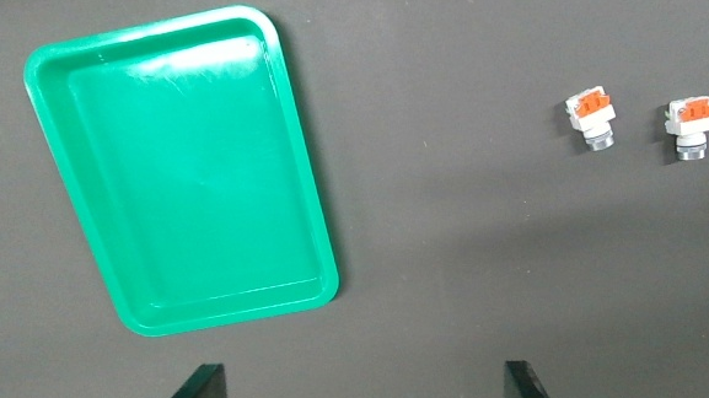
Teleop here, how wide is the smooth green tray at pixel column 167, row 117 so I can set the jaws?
26.2 cm
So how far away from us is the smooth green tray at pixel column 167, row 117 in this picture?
51.5 cm
